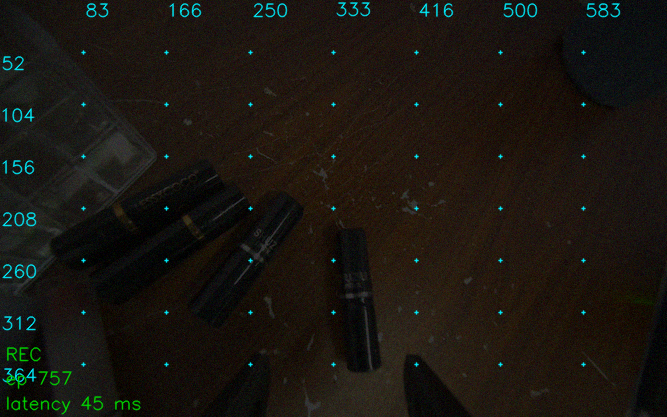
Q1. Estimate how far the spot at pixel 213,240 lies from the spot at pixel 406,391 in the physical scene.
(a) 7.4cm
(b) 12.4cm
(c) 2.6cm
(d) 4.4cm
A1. (b) 12.4cm

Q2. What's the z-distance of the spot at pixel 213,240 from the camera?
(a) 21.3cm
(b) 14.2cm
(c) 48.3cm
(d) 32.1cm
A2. (b) 14.2cm

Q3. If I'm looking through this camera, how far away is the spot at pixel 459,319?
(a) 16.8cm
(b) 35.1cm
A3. (a) 16.8cm

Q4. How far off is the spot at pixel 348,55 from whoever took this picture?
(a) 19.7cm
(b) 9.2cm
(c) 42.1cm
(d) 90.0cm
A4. (a) 19.7cm

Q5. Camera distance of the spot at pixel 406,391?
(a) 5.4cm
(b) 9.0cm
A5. (b) 9.0cm

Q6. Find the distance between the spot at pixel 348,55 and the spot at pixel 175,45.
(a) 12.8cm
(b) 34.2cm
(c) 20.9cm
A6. (a) 12.8cm

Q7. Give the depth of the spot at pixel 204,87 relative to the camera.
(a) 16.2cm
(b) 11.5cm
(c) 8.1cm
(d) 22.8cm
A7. (a) 16.2cm

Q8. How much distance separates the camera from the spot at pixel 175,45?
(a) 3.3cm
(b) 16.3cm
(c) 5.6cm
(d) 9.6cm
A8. (b) 16.3cm

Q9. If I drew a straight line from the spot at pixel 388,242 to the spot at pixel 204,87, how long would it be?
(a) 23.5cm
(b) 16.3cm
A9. (b) 16.3cm

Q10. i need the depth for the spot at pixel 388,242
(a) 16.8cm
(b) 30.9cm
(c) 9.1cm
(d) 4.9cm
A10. (a) 16.8cm

